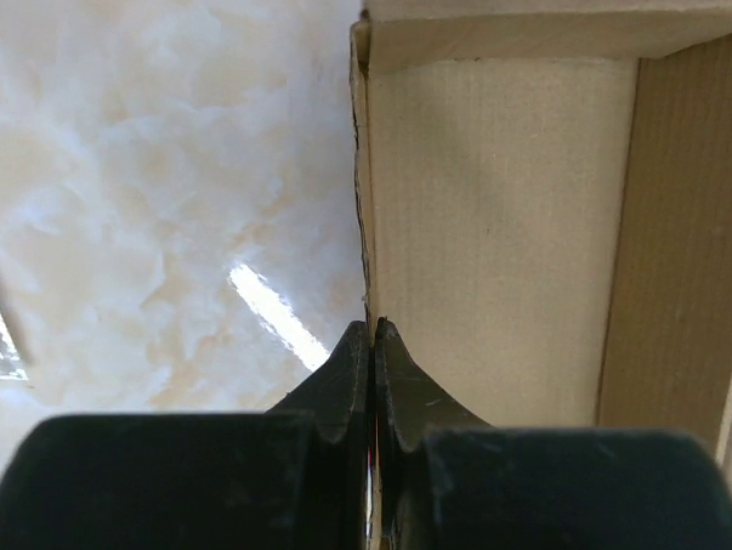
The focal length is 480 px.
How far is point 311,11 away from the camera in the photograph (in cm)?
14.9

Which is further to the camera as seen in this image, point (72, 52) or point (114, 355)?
point (114, 355)

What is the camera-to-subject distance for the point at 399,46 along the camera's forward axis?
4.60 inches

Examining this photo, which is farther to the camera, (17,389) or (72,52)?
(17,389)

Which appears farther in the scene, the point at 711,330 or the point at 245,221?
the point at 245,221

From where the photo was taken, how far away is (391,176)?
154 millimetres

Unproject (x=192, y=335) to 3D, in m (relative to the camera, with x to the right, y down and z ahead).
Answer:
(-0.070, 0.024, 0.190)

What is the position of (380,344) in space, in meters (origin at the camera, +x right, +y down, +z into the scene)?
(0.004, 0.018, 0.121)

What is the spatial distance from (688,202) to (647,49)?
4.4 centimetres

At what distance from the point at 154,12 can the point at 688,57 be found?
16.1 cm

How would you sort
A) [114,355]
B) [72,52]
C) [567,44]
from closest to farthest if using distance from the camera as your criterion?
[567,44] → [72,52] → [114,355]

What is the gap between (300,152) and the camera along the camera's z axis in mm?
164

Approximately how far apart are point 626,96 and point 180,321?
17.8cm

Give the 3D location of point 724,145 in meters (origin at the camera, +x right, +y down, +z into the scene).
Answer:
(0.093, -0.034, 0.120)

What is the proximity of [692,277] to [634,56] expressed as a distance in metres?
0.068

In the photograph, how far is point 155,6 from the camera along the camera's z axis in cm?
15.2

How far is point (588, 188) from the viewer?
0.513ft

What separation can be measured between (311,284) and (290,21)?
0.090 metres

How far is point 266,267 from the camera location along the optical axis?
17.9 cm

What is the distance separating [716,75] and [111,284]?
20.9 cm

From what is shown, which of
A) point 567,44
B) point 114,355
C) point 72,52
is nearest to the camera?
point 567,44

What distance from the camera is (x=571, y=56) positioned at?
0.460 feet

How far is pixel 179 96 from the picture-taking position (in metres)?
0.161
